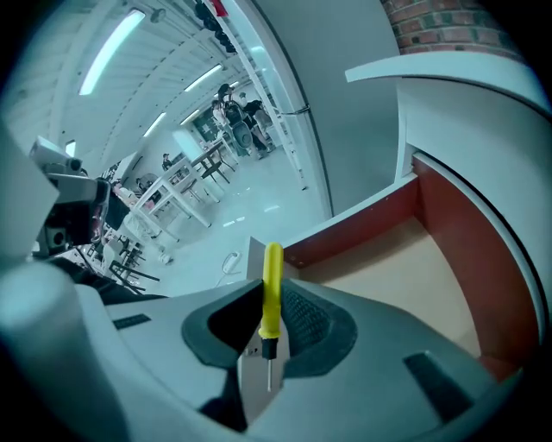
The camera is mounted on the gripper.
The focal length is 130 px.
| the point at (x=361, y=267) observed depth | 0.21 metres |
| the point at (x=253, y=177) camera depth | 1.90 metres |
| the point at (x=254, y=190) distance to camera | 1.61 metres |
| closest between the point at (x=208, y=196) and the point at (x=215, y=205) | The point at (x=215, y=205) |
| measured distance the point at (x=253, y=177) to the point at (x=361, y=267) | 1.89 metres |
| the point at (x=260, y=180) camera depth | 1.72 metres |
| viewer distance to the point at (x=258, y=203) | 1.39 metres |
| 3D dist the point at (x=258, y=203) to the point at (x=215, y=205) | 0.81 metres |
